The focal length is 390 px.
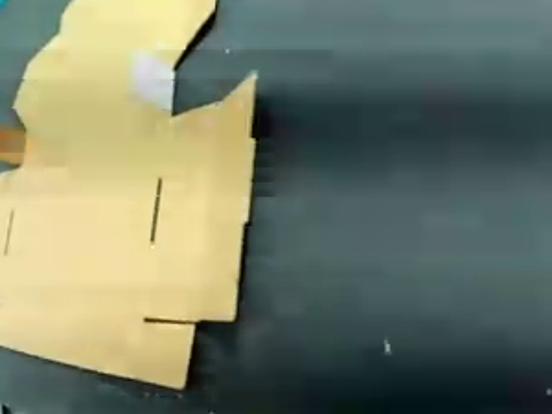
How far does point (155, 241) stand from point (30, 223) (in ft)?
0.514

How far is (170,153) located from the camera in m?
0.249

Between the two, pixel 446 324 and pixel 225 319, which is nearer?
pixel 446 324

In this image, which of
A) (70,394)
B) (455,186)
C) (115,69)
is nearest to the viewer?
(455,186)

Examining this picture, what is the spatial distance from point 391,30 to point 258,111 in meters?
0.100

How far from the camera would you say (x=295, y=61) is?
23.5 centimetres

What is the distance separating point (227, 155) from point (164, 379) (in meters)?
0.137

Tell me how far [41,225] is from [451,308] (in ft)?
1.021

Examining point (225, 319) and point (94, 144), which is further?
point (94, 144)

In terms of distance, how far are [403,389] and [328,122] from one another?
14.5 centimetres

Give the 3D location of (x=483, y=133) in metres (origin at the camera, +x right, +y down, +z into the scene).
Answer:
(0.109, -0.044, 0.182)

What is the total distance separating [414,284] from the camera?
0.568ft

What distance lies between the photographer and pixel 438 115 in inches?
7.59

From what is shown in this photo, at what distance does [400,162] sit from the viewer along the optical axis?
193 mm

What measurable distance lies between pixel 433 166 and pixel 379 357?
0.325 feet

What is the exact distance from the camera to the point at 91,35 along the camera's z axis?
1.119 feet

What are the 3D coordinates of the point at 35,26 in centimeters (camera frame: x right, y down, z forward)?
(-32.6, -28.0, 43.2)

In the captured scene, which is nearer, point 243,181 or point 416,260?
point 416,260

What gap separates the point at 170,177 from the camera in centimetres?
24.3

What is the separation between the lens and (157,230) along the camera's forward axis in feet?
0.768

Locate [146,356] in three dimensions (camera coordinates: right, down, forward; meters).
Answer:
(-0.078, 0.088, 0.209)

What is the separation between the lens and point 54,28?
1.309ft

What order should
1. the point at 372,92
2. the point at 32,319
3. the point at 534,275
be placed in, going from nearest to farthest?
the point at 534,275 → the point at 372,92 → the point at 32,319
